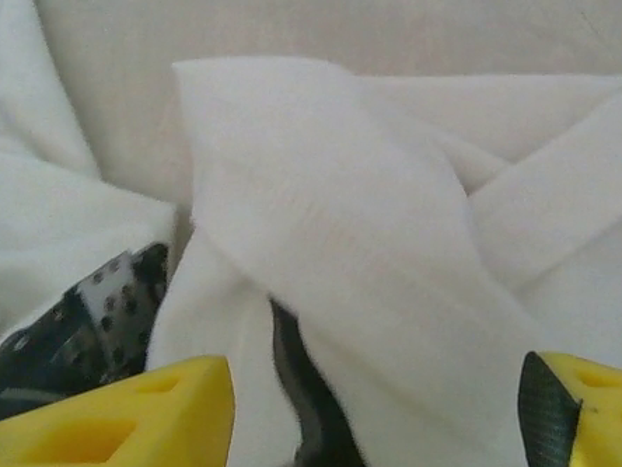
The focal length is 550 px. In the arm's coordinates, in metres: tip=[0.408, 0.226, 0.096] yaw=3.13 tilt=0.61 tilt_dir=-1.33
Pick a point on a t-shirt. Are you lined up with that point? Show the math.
T-shirt: at (388, 218)
Where the gripper would land if lowered vertically: (388, 365)
Gap right in the picture ≈ 0.001 m
Gap up in the picture ≈ 0.028 m
Picture right, in the arm's axes = (cos(yaw), sin(yaw)) = (cos(3.13), sin(3.13)) = (-1.000, 0.012)
Picture up, in the arm's axes = (-sin(yaw), cos(yaw)) = (-0.012, -1.000)
Move = gap right × picture right + gap up × picture up = 0.001 × (-1.000, 0.012) + 0.028 × (-0.012, -1.000) = (-0.001, -0.028) m
Target = tip + move = (0.408, 0.226) + (-0.001, -0.028) = (0.407, 0.198) m
Distance to move = √((-0.001)² + (-0.028)²) = 0.028 m
Lined up (within 0.02 m)? 0.028 ≥ 0.02, so no
